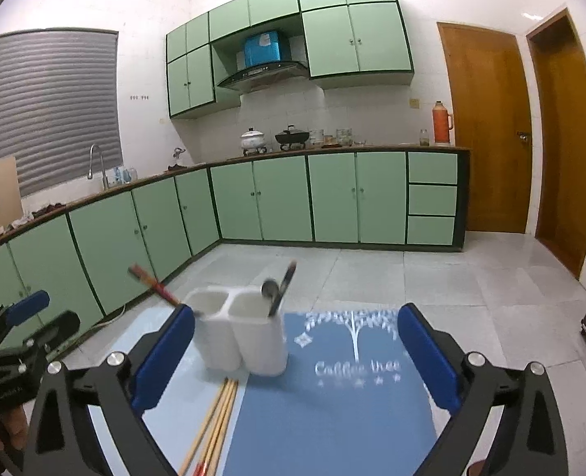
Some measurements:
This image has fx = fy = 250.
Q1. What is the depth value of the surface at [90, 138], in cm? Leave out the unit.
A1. 145.3

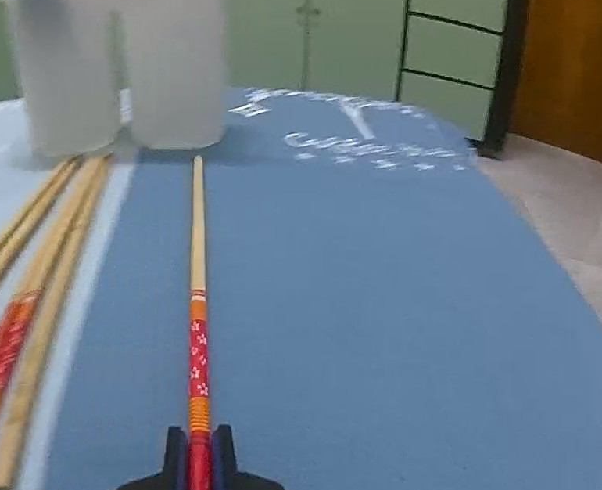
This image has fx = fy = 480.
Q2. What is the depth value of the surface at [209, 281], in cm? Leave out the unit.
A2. 20.0

